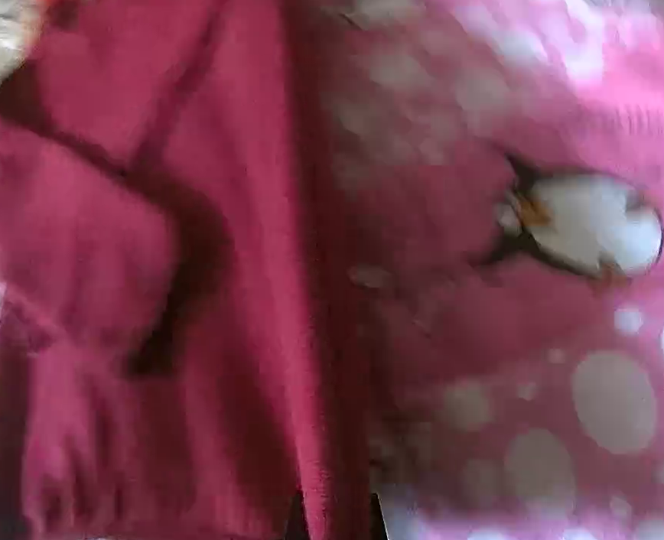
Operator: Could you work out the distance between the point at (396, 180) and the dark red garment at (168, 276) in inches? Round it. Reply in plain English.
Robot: The dark red garment at (168, 276) lies at a distance from the point at (396, 180) of about 4 inches.
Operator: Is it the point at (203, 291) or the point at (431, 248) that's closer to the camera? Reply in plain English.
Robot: Between the point at (203, 291) and the point at (431, 248), the one that comes first in depth is the point at (431, 248).
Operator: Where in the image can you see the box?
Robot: No box in view, so I can't say.
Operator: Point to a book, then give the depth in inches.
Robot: I can't see the book here.
